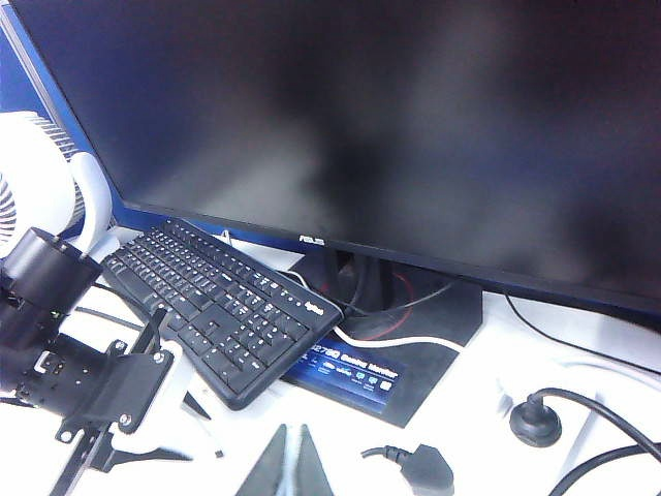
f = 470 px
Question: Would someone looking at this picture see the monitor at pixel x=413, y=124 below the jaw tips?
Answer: Nope.

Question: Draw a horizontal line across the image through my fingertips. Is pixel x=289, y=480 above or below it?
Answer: Below.

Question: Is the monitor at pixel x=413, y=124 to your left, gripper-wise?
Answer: Nope.

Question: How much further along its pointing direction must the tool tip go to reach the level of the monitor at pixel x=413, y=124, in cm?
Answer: Approximately 24.7 cm.

